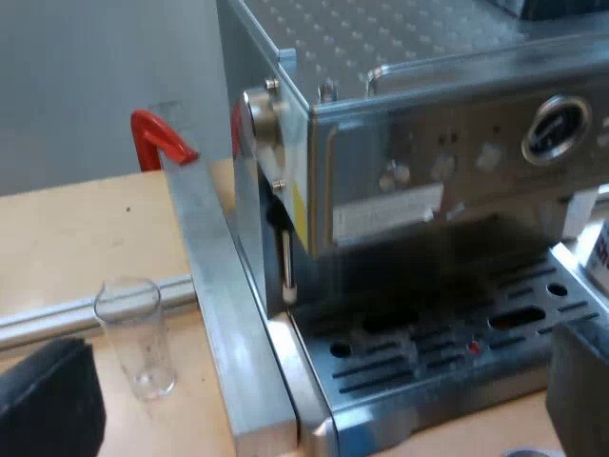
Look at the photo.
Which one is less deep in the scene, the red clamp seen at (157, 138) or the espresso machine seen at (428, 171)? Answer: The espresso machine.
distance from the spot at pixel (404, 75) to the metal beam seen at (224, 295), in inches? No need to be exact. Spell it out. Answer: Thirteen inches.
Which sits closer to the camera, the spot at pixel (379, 349) or the spot at pixel (556, 195), in this frame? Answer: The spot at pixel (556, 195).
Depth-wise, the metal beam seen at (224, 295) or the spot at pixel (441, 188): which comes first? Answer: The spot at pixel (441, 188).
